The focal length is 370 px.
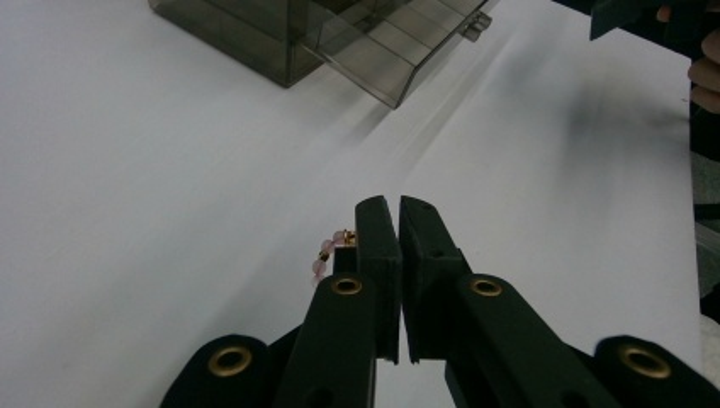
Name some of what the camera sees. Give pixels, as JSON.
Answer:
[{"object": "beaded bracelet", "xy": [330, 249]}]

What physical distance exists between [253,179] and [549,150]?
0.714 ft

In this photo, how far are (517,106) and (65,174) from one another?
313mm

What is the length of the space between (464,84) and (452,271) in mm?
272

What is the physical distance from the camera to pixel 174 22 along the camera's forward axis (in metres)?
0.277

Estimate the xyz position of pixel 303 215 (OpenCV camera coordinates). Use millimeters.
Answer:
(-32, 6, 205)

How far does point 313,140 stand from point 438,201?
0.292 feet

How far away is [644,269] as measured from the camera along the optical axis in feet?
0.760

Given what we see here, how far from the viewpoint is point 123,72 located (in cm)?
24.1

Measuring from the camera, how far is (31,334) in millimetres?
149

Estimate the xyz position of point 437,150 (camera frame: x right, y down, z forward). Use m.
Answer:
(0.053, -0.037, 0.256)

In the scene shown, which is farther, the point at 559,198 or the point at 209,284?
the point at 559,198

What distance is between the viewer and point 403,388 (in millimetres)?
164

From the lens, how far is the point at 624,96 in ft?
1.139

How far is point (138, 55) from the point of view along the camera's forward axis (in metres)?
0.252

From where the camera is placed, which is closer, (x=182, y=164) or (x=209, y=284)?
(x=209, y=284)

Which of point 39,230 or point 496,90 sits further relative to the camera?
point 496,90

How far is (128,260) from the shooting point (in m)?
0.173
